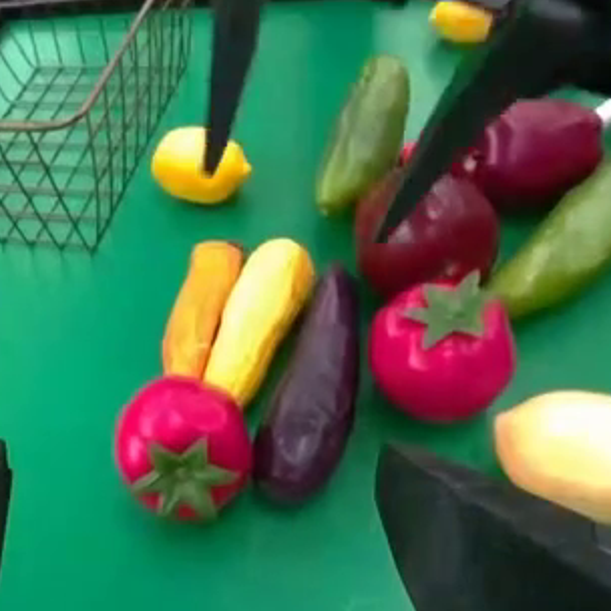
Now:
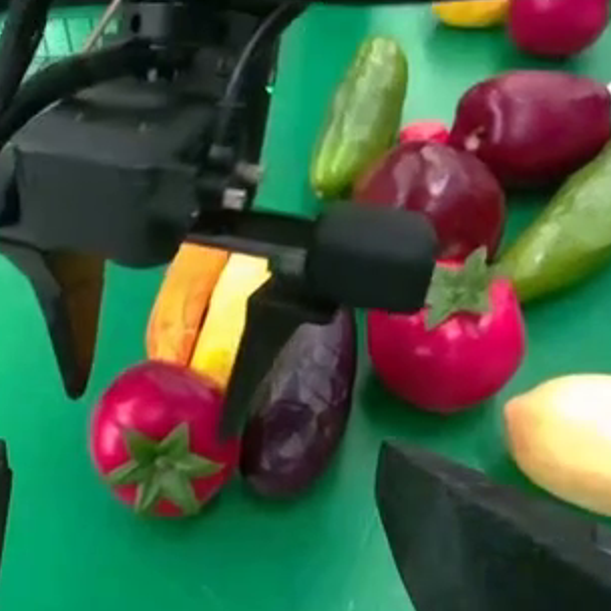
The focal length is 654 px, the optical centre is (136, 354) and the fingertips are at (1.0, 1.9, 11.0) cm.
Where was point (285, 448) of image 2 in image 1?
[293, 456]
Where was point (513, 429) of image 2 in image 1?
[502, 440]
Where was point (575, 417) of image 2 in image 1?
[558, 431]
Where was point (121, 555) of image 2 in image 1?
[141, 555]
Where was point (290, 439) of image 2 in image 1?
[298, 448]
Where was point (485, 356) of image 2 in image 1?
[478, 373]
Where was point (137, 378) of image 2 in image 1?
[158, 394]
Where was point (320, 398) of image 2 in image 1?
[326, 411]
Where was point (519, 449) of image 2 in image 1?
[507, 458]
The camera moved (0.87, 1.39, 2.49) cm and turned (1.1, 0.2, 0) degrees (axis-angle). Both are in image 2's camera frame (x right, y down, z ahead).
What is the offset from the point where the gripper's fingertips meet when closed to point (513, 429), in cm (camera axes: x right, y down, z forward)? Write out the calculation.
In image 1: (502, 440)
Lens distortion: small
Without the rotation = (502, 440) rotated by (-1.1, -0.2, 0) degrees = (500, 453)
Disparity in y = 453 − 429 = 24 px
Pixels from centre = 453 − 354 = 99 px
Depth = (focal length × move down − pixels from centre × move ahead) / disparity = (654 × 1.39 − 99 × 2.49) / 24 = (909.06 − 246.51) / 24 = 662.55 / 24 = 27.6 cm
Right of the camera ≈ 16.1 cm
Down from the camera ≈ 3.2 cm
Offset = (right, down, depth) − fingertips = (16.1, 3.2, 27.6) − (1.0, 1.9, 11.0) = (15.1, 1.3, 16.6) cm
Between the fingers? no
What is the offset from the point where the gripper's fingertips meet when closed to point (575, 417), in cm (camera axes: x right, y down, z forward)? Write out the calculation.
In image 1: (558, 431)
Lens distortion: small
Without the rotation = (558, 431) rotated by (-1.1, -0.2, 0) degrees = (556, 444)
Disparity in y = 444 − 417 = 27 px
Pixels from centre = 444 − 354 = 90 px
Depth = (focal length × move down − pixels from centre × move ahead) / disparity = (654 × 1.39 − 90 × 2.49) / 27 = (909.06 − 224.1) / 27 = 684.96 / 27 = 25.4 cm
Right of the camera ≈ 17.3 cm
Down from the camera ≈ 2.5 cm
Offset = (right, down, depth) − fingertips = (17.3, 2.5, 25.4) − (1.0, 1.9, 11.0) = (16.3, 0.6, 14.4) cm
Between the fingers? no
